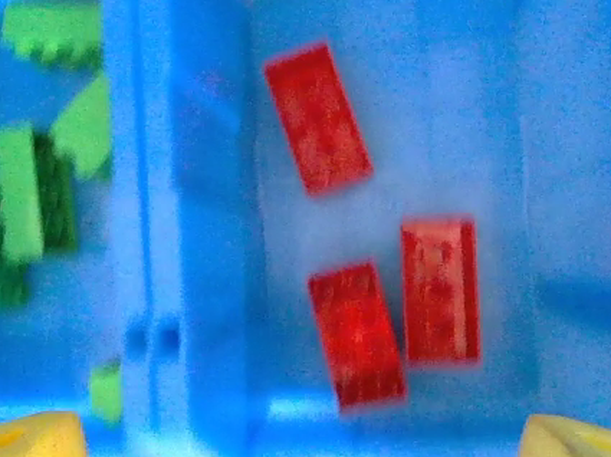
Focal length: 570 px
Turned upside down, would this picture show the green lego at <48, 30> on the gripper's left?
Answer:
no
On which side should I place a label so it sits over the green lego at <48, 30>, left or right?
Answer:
left
